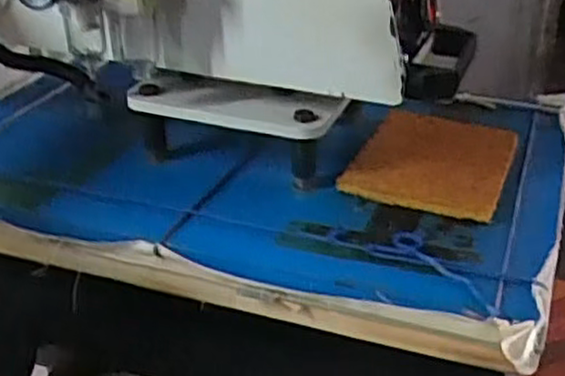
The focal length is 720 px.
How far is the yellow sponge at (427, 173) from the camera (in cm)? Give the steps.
Endpoints: (360, 150), (506, 179)
Real span ≈ 14.6 cm
Span in the image = √((506 − 360)² + (179 − 150)²) = 149 px
Depth = focal length × real span / span in the image = 720 × 14.6 / 149 = 70.6 cm
